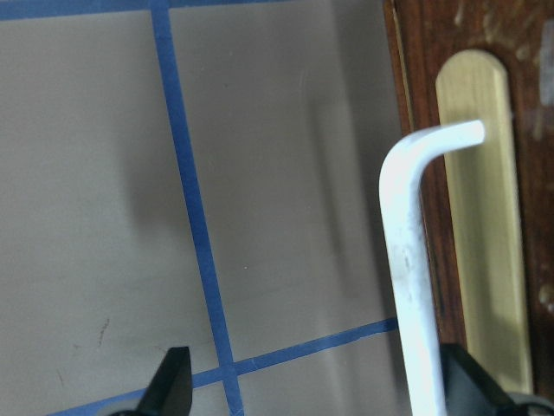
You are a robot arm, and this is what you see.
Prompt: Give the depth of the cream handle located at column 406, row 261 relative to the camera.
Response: ~14.1 centimetres

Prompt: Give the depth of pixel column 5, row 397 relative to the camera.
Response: ~24.0 centimetres

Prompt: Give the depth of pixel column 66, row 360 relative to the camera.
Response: ~24.7 centimetres

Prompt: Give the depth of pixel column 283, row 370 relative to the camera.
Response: ~28.7 centimetres

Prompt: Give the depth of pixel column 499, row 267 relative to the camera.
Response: ~16.2 centimetres

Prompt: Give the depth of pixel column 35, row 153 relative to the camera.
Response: ~22.8 centimetres

